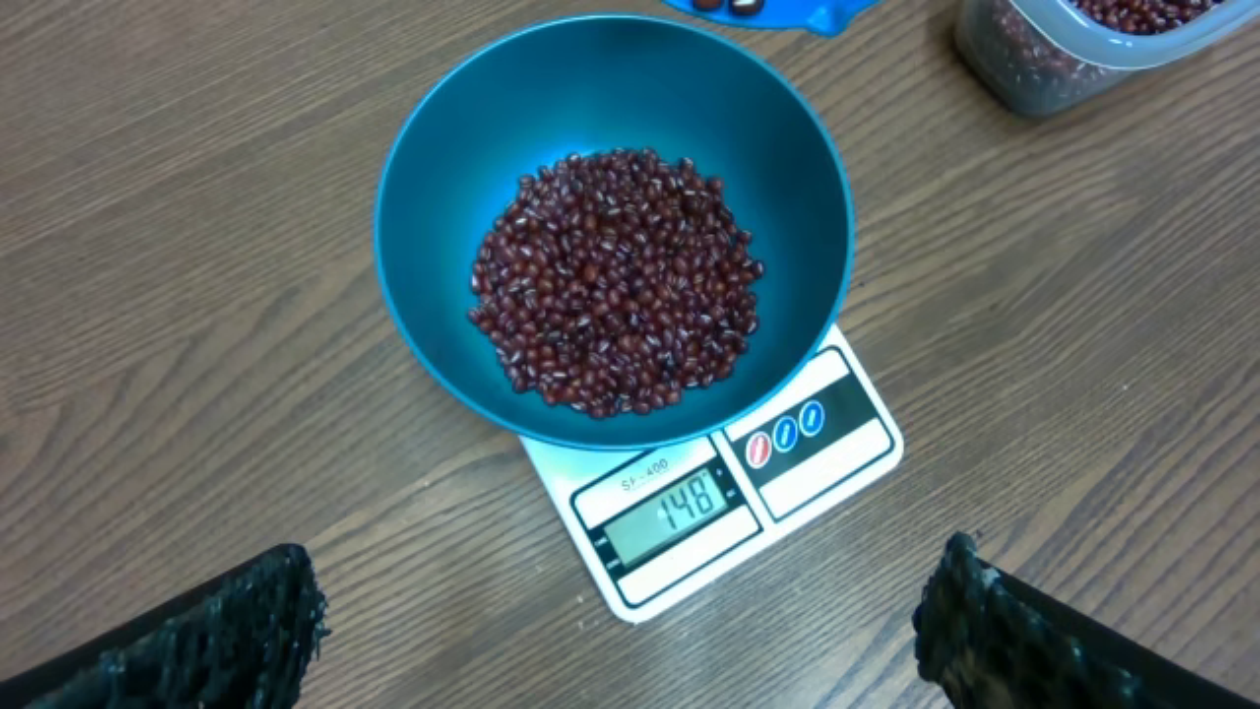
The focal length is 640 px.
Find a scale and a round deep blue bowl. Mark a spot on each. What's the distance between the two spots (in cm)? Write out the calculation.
Scale: pixel (672, 511), depth ≈ 28.0 cm
Round deep blue bowl: pixel (597, 81), depth ≈ 27.1 cm
Gap across the image ≈ 18.7 cm
Depth gap = 28.0 − 27.1 = 0.9 cm
Distance = √(gap across the image² + depth gap²) = √(18.7² + 0.9²) = 18.7 cm
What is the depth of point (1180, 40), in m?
0.289
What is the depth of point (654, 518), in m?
0.279
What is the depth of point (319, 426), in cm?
30.3
